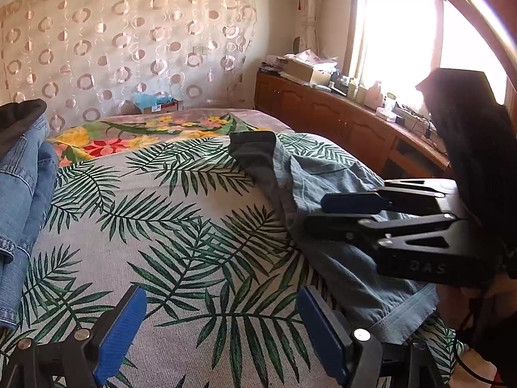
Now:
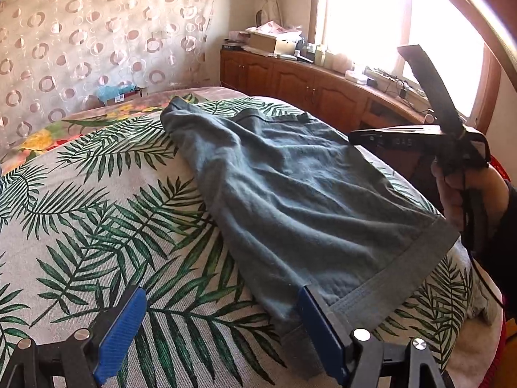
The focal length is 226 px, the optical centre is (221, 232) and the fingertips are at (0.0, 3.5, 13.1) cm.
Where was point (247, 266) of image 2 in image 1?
[336, 285]
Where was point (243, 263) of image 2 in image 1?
[332, 282]
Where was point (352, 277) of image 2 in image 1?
[397, 296]
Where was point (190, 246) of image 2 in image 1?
[285, 267]
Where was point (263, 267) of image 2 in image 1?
[348, 285]
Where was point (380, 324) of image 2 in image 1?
[412, 334]
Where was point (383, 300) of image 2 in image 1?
[417, 314]
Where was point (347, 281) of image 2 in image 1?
[395, 298]
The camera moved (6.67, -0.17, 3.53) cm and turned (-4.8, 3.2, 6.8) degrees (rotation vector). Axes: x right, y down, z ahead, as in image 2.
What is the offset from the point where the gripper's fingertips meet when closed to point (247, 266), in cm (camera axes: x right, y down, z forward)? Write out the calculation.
In image 1: (336, 285)
Lens distortion: too large to triangulate
Depth by eye ≈ 13.2 cm
Right of the camera = (x - centre x) × depth / focal length = (247 - 221) × 13.2 / 226 = 1.5 cm
Down from the camera = (y - centre y) × depth / focal length = (266 - 232) × 13.2 / 226 = 2.0 cm
From the fingertips = (right, down, depth) - fingertips = (1.5, 2.0, 13.2) - (0.0, 3.5, 13.1) = (1.5, -1.5, 0.1) cm
Would closing now pinch that exact spot? maybe
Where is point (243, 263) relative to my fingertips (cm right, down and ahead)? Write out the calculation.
In image 1: (332, 282)
Lens distortion: too large to triangulate
Depth by eye ≈ 13.4 cm
Right of the camera = (x - centre x) × depth / focal length = (243 - 221) × 13.4 / 226 = 1.3 cm
Down from the camera = (y - centre y) × depth / focal length = (263 - 232) × 13.4 / 226 = 1.8 cm
From the fingertips = (right, down, depth) - fingertips = (1.3, 1.8, 13.4) - (0.0, 3.5, 13.1) = (1.3, -1.7, 0.3) cm
Would closing now pinch that exact spot? maybe
